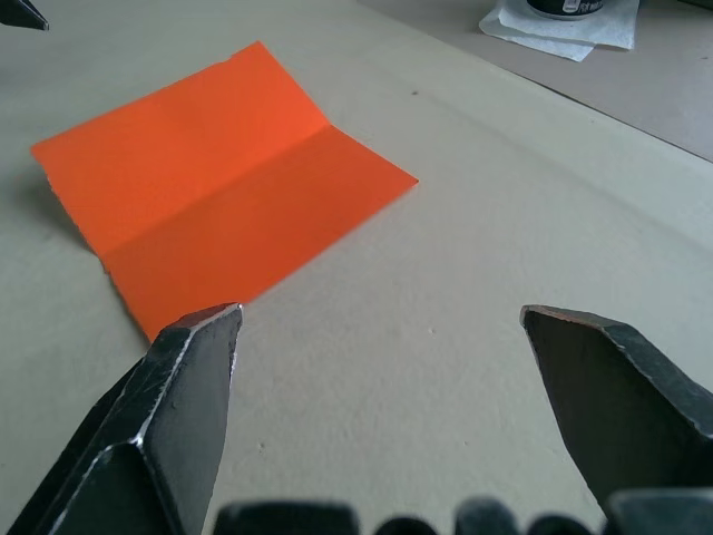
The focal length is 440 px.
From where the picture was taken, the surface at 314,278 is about 8.4 in away.
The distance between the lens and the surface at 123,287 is 8.3 in.
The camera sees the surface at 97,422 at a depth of 2.4 in.
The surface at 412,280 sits 8.3 in from the camera.
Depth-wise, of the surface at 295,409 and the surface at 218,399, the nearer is the surface at 218,399.
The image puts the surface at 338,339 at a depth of 7.7 in.
